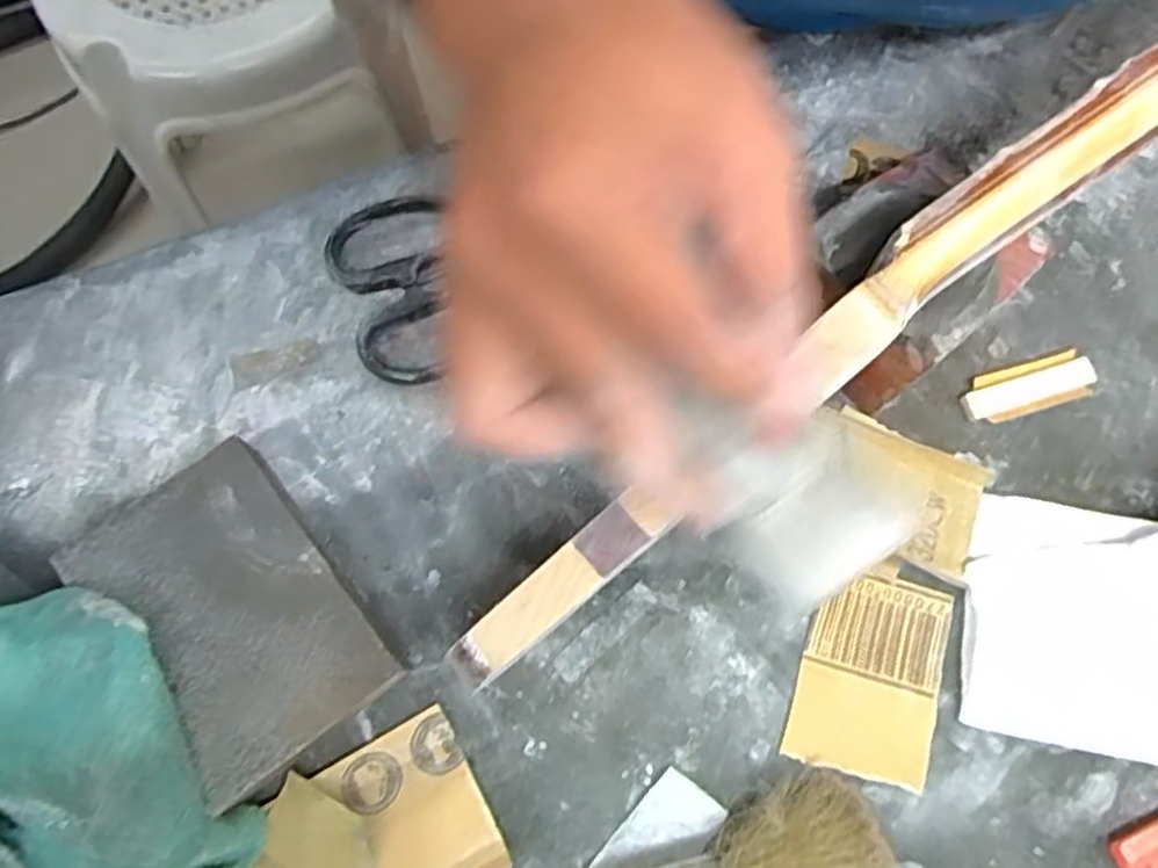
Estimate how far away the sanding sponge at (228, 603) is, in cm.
28.3
